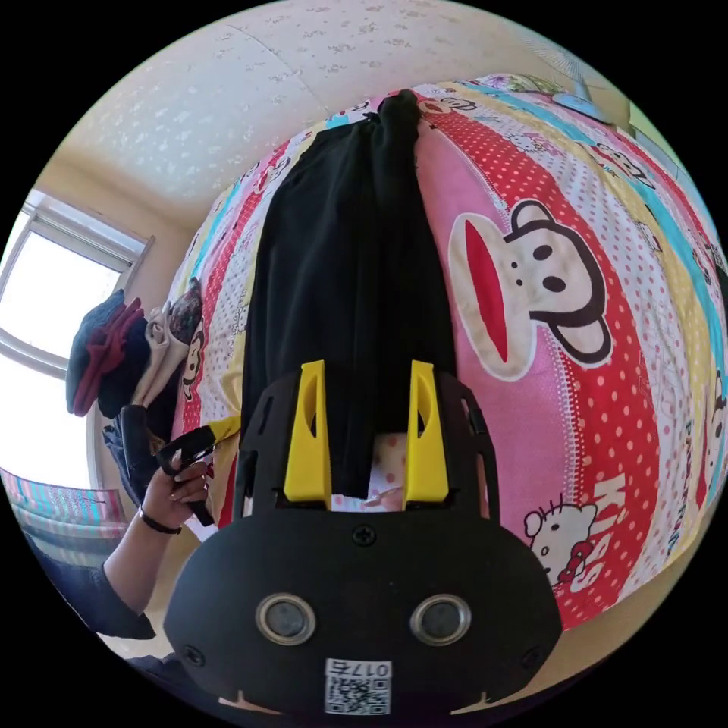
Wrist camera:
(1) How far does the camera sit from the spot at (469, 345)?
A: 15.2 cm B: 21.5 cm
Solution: A
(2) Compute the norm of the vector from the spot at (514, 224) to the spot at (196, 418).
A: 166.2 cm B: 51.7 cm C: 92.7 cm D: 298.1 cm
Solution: B
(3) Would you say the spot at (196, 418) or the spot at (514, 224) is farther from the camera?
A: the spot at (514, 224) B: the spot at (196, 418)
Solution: B
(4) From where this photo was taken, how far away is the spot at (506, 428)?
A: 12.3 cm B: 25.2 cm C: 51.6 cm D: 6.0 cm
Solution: A
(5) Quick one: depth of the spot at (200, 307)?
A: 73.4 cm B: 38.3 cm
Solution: B
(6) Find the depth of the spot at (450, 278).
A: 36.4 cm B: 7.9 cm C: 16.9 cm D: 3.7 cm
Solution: C
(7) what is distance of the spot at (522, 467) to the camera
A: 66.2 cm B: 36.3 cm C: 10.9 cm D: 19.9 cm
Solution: C
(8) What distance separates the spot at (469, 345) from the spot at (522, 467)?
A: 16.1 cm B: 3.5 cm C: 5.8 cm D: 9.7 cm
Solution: D
